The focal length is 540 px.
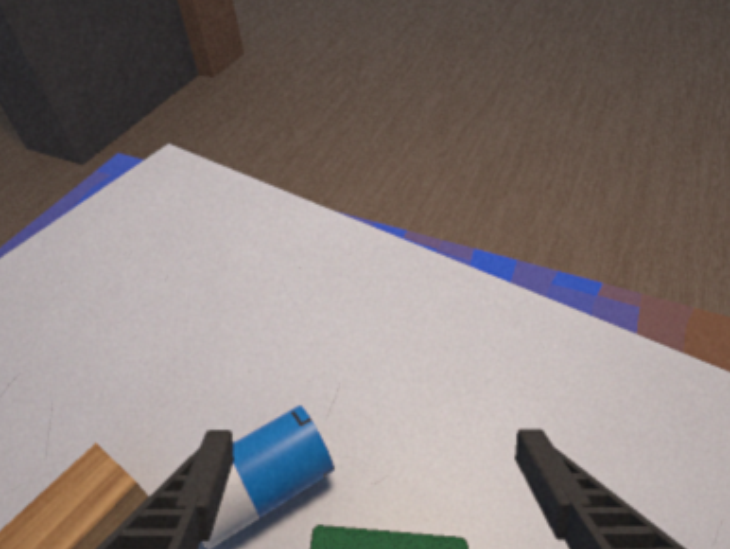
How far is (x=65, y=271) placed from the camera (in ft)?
1.16

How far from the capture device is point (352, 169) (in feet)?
5.07

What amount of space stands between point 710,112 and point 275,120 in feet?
4.33

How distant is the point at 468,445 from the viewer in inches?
10.32

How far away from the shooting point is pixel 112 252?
1.191 feet

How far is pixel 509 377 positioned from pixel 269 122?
1.60m

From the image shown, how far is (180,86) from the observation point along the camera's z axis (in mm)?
1914

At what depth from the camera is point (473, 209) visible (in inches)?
55.29

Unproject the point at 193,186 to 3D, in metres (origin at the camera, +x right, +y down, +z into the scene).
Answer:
(-0.133, -0.068, 0.408)

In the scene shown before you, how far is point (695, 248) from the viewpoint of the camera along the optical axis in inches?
50.19

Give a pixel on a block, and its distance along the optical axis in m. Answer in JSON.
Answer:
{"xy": [46, 542], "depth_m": 0.220}

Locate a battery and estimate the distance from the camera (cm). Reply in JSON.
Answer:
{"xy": [271, 470], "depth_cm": 22.7}

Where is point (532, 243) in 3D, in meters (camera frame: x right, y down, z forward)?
(0.396, -0.076, 1.312)

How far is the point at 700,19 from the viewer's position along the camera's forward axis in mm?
2049

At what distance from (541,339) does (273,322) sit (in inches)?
5.93

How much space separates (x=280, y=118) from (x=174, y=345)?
1.56m
